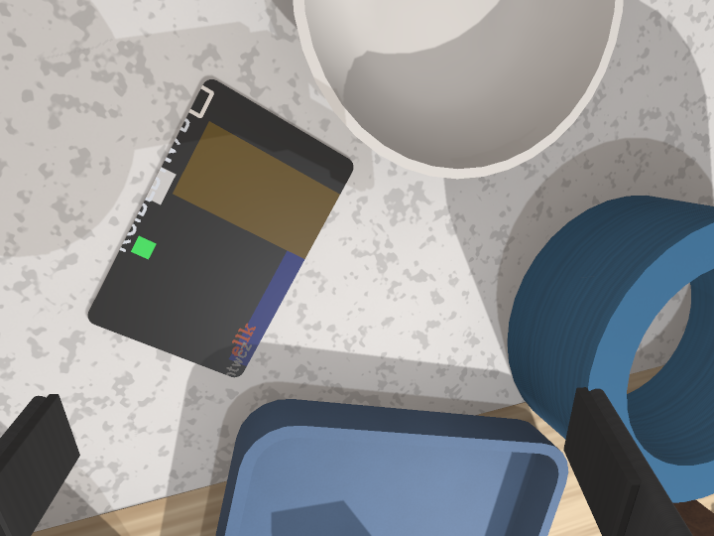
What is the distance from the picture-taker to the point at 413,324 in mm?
201

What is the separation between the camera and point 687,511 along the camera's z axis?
0.805 feet

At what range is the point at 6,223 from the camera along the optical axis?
6.16 inches

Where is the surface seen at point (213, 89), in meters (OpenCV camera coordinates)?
(-0.044, -0.054, 0.161)

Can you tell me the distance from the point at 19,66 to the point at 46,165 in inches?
1.08

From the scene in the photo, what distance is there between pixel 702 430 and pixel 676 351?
4.1 centimetres

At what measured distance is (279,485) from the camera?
200 millimetres

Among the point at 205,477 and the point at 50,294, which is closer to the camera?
the point at 50,294

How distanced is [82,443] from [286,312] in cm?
8.1

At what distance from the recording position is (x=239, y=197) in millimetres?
171

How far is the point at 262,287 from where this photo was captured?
7.13 inches

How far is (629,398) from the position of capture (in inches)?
9.31

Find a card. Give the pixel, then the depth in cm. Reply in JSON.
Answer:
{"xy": [221, 232], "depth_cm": 17.3}

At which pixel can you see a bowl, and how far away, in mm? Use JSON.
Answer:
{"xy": [458, 74], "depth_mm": 177}

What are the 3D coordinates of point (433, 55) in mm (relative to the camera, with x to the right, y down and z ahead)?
(25, -69, 173)

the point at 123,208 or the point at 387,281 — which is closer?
the point at 123,208

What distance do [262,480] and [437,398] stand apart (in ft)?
0.244

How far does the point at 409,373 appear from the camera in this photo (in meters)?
0.207
